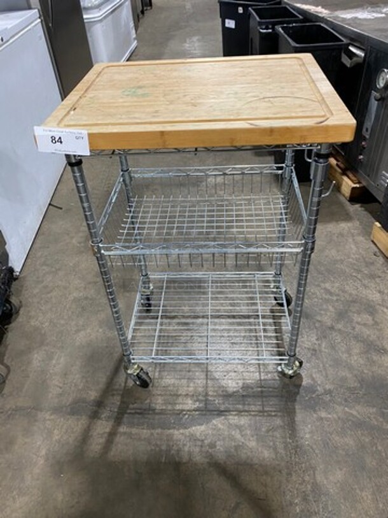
Looking at this photo, what's the depth of the chrome wire shelf @ [201, 150] (inches)?
45 in.
Work out how far the chrome post leg @ [306, 257] is from the camera's viewpoint. Give it in inches.
51 in.
Could you check which is nearer to the camera, point [41, 315] or point [226, 116]?
Point [226, 116].
Camera-to-auction tag @ [62, 141] range (inches)?
44 in.
How far off is point [341, 131] from whoever took this picture (inches)?
42 in.
Where along the depth axis is point [104, 435], counting from the camera (inches)?
59 in.
The chrome post leg @ [306, 257] to the chrome wire shelf @ [201, 150], how far (inches)?
14 in.
